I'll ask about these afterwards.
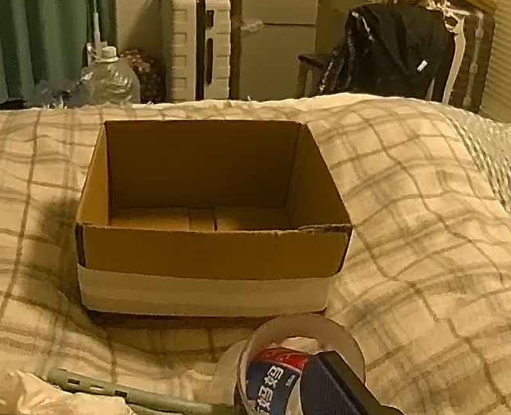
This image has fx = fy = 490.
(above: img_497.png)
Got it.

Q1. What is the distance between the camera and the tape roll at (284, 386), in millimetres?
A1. 281 mm.

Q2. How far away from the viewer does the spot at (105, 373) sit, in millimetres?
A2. 317 mm.

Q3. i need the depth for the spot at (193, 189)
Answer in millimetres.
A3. 533 mm.

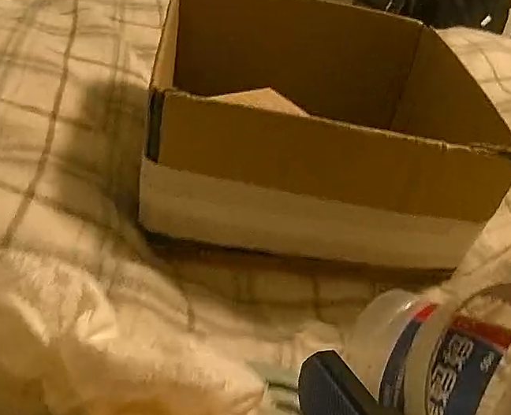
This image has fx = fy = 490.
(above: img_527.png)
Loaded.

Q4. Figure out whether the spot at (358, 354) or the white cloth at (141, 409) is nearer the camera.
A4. The white cloth at (141, 409).

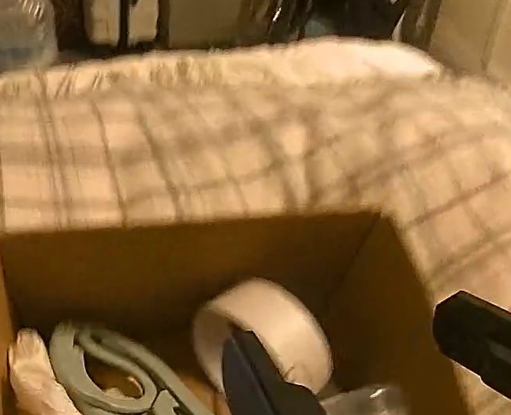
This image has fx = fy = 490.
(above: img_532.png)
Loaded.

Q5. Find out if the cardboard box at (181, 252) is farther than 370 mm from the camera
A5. No.

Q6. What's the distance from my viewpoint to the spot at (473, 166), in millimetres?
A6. 391 mm.

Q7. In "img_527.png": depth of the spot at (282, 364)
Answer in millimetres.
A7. 215 mm.

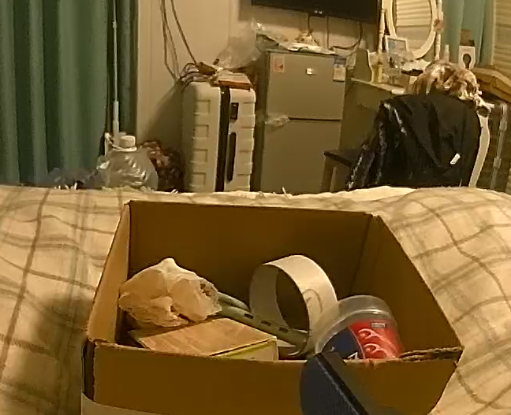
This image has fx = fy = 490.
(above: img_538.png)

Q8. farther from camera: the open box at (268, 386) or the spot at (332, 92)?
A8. The spot at (332, 92).

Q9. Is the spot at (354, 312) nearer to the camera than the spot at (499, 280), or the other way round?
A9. The spot at (354, 312).

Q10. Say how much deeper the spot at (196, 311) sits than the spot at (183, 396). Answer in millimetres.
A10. 113 mm.

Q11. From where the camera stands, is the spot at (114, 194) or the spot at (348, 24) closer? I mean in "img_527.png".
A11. The spot at (114, 194).

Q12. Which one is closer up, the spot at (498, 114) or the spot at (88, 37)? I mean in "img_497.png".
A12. The spot at (88, 37).

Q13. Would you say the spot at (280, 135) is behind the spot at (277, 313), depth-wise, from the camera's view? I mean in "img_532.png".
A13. Yes.

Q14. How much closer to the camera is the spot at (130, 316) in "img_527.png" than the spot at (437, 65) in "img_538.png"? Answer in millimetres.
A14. 1430 mm.

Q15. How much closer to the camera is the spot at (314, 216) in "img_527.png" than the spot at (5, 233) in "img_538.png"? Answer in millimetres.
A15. 169 mm.

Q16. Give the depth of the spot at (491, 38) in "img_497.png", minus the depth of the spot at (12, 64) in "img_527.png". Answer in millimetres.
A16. 2220 mm.

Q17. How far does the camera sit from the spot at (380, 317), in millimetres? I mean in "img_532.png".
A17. 271 mm.

